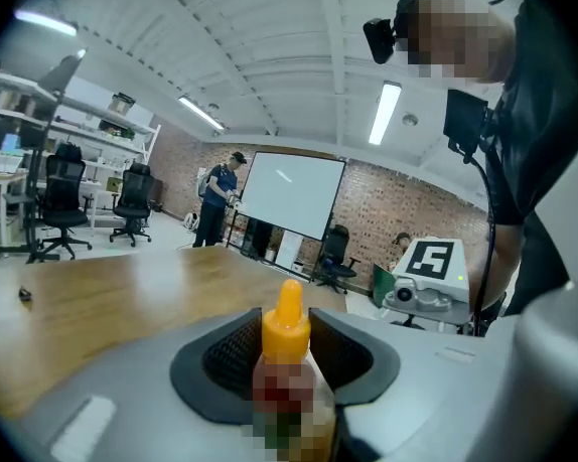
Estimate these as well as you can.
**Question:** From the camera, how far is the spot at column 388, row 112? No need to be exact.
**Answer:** 134 centimeters

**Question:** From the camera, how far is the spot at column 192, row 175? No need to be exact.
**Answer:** 393 centimeters

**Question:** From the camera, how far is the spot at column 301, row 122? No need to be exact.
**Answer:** 280 centimeters

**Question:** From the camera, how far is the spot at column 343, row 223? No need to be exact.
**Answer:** 289 centimeters

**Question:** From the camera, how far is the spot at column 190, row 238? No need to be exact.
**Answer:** 289 centimeters

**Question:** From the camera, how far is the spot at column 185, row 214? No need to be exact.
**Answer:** 391 centimeters

